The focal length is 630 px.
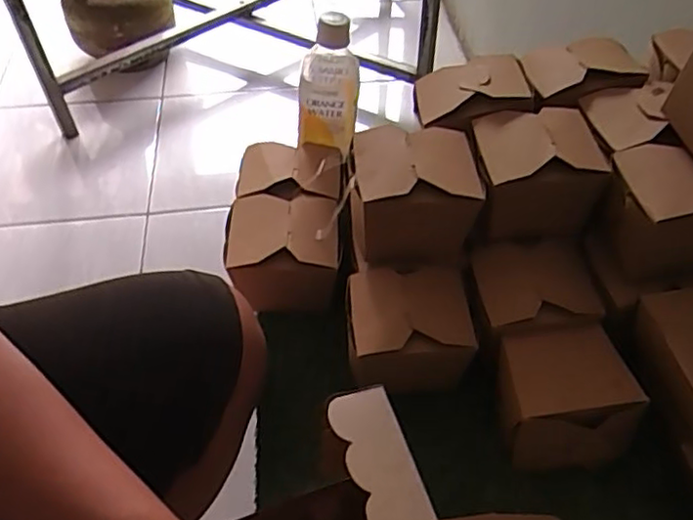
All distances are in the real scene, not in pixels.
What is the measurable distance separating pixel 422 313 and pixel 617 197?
0.187 metres

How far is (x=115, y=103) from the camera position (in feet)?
5.280

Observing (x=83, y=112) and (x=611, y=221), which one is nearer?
(x=611, y=221)

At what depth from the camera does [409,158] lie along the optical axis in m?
0.502

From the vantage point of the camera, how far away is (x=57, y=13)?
6.875 ft

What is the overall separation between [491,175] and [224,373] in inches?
10.13

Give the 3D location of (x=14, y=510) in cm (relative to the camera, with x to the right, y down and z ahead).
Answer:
(-16.4, 12.4, 32.1)

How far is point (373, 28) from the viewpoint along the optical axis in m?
2.050

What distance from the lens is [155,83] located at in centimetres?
159.8

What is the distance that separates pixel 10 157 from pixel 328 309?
3.883 ft

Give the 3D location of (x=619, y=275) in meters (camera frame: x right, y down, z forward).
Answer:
(0.238, 0.013, 0.545)

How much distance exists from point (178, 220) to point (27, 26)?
1.614ft

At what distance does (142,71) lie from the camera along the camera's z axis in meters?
1.590

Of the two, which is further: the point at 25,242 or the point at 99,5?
the point at 99,5

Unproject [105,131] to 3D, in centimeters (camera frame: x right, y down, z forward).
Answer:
(-61.4, -32.8, 164.6)

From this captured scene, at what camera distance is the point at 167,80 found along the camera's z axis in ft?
5.367

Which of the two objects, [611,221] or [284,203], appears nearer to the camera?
[611,221]

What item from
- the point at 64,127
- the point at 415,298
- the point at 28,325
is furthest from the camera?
the point at 64,127

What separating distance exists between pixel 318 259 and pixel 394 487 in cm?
28.0

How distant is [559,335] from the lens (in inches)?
20.19

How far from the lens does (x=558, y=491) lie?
51.4 cm

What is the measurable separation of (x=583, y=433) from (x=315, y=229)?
278 millimetres

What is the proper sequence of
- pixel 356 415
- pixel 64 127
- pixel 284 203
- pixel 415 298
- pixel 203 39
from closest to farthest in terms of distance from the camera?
pixel 356 415 < pixel 415 298 < pixel 284 203 < pixel 64 127 < pixel 203 39
